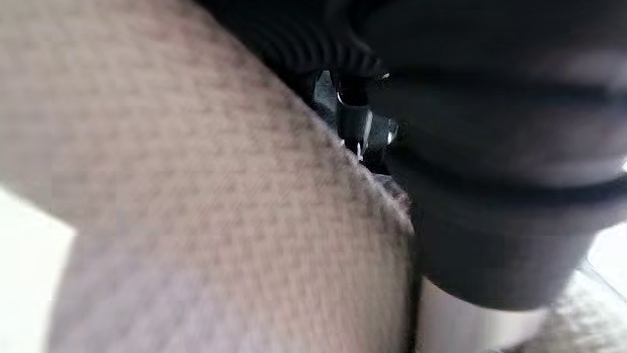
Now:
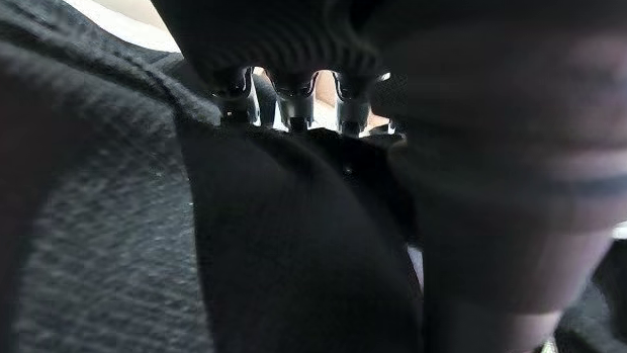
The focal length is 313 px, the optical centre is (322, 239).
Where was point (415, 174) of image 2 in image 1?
on the gripper
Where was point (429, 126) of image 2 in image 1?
on the gripper
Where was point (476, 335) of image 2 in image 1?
on the gripper
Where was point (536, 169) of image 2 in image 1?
on the gripper
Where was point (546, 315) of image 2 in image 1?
on the gripper
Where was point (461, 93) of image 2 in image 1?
on the gripper
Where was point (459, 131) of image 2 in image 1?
on the gripper
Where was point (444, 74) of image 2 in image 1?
on the gripper
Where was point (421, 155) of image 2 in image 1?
on the gripper
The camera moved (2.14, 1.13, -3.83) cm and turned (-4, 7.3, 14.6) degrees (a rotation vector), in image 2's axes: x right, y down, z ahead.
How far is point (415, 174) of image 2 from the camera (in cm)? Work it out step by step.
Same point in image 1: it moves with the camera, so can't triangulate
Depth ≈ 6.1 cm
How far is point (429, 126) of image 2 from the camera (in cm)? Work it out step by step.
Same point in image 1: it moves with the camera, so can't triangulate
Depth ≈ 5.5 cm
